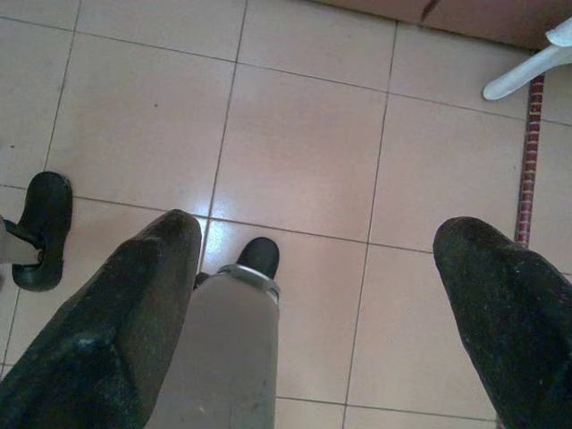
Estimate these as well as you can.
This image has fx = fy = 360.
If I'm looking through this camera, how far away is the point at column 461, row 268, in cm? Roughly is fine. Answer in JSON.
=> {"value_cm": 9}
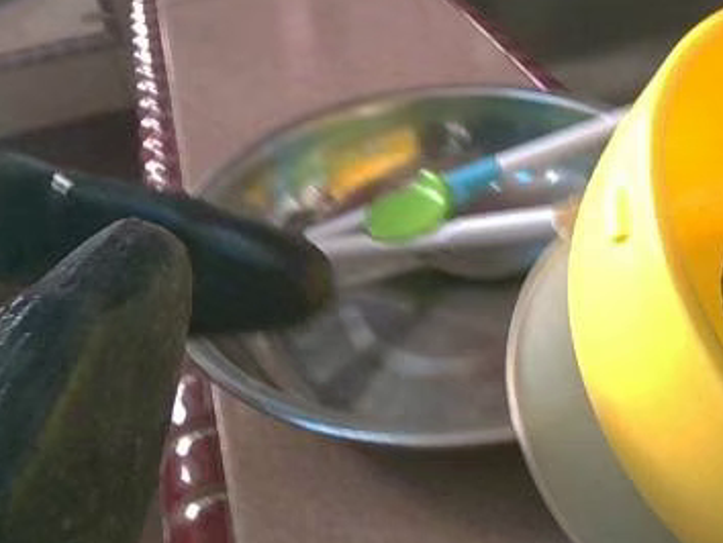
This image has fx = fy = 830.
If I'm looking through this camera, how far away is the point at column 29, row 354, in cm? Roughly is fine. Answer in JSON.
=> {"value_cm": 7}
